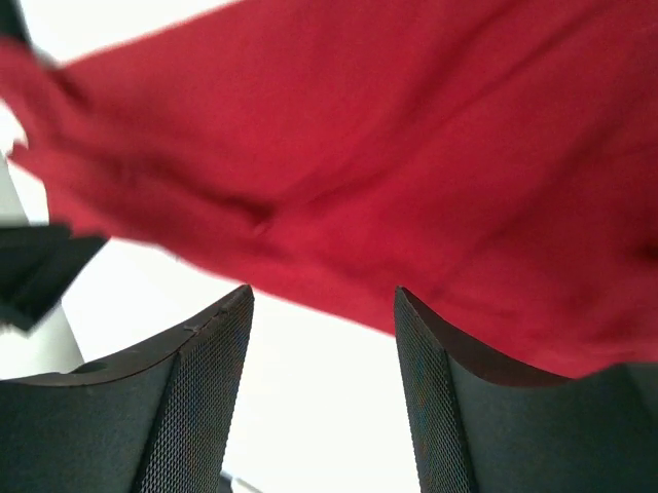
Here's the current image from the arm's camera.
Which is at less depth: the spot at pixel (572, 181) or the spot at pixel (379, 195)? spot at pixel (572, 181)
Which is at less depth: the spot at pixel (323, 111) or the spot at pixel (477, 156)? spot at pixel (477, 156)
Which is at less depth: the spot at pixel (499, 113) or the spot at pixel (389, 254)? spot at pixel (499, 113)
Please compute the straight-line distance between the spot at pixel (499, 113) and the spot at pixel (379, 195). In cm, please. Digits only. 7.7
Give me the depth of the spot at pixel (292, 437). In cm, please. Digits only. 40.4
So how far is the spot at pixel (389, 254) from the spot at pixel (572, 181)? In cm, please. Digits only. 10.4
